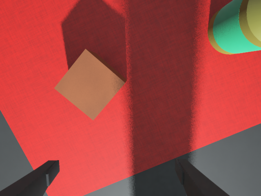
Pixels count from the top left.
the spot at (250, 3) distance to camera (centimetres)	13.9
the block at (90, 83) depth (from camera) (centimetres)	18.0
depth of the spot at (200, 147) (centimetres)	23.8
camera range to the spot at (125, 162) (centimetres)	24.3
the spot at (75, 72) camera distance (centimetres)	17.8
depth reading for the spot at (137, 169) (centimetres)	24.4
Euclidean distance the block at (90, 83) to the spot at (75, 72) (centimetres)	1.8
measured depth of the spot at (156, 0) (centimetres)	21.3
